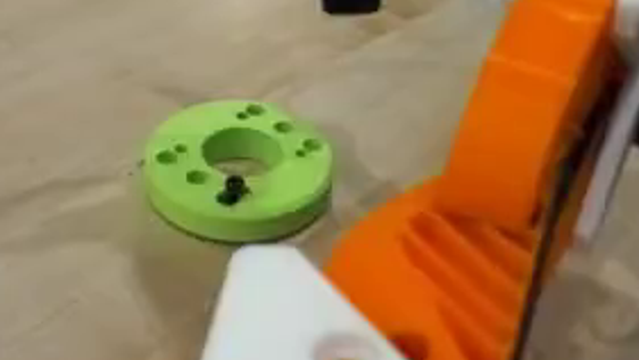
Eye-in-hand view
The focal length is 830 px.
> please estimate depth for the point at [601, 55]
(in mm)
About 161 millimetres
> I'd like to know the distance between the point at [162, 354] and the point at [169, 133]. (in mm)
About 117 millimetres
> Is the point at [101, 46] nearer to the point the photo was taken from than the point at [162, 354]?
No
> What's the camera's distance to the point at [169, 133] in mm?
About 414 millimetres
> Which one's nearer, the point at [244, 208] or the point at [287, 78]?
The point at [244, 208]
